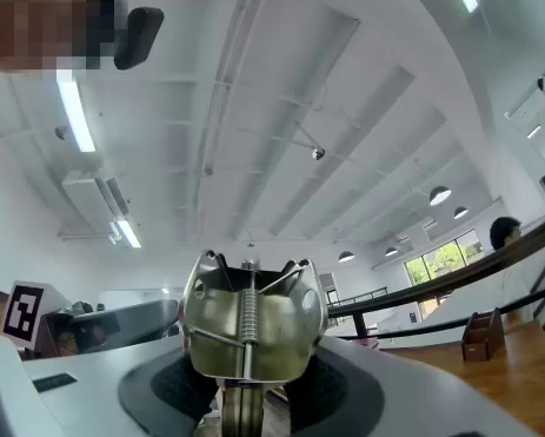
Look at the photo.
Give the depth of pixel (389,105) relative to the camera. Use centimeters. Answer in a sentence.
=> The camera is separated from pixel (389,105) by 285 cm.
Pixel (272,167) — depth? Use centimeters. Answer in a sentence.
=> The depth of pixel (272,167) is 342 cm.
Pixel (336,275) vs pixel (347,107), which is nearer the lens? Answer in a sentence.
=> Of pixel (336,275) and pixel (347,107), the camera is closer to pixel (347,107).
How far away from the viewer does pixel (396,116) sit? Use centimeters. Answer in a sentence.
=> From the lens, pixel (396,116) is about 304 cm away.
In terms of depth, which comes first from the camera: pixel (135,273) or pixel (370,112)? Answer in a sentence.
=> Pixel (135,273) and pixel (370,112) differ in depth, and the closer of them is pixel (370,112).
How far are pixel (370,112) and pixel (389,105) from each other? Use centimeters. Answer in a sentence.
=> The real-world distance between pixel (370,112) and pixel (389,105) is approximately 40 cm.
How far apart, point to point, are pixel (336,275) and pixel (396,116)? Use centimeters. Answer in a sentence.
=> In the real scene, pixel (336,275) and pixel (396,116) are separated by 528 cm, point to point.
